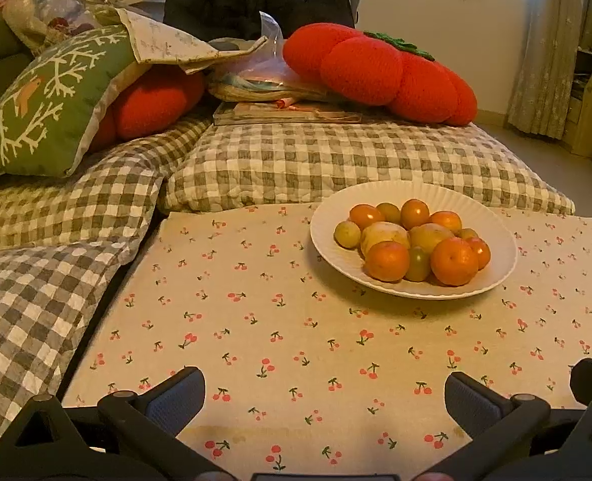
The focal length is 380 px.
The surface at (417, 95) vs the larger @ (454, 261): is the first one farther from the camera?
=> Yes.
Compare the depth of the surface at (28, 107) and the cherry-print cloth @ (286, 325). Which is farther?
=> The surface at (28, 107).
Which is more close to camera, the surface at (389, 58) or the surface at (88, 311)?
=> The surface at (88, 311).
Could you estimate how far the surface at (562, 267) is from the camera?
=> 37.7cm.
